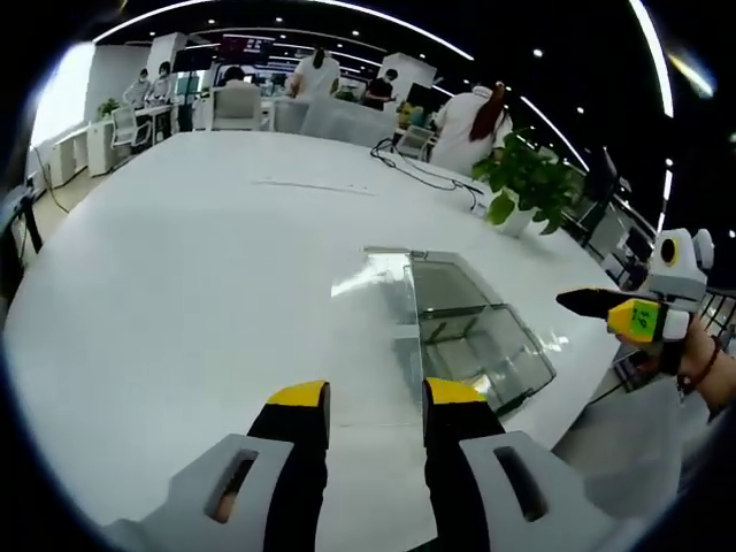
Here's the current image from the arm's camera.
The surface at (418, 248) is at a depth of 400 mm.
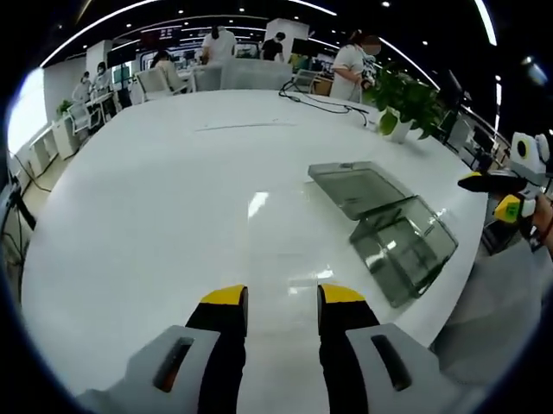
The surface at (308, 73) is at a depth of 2343 mm.
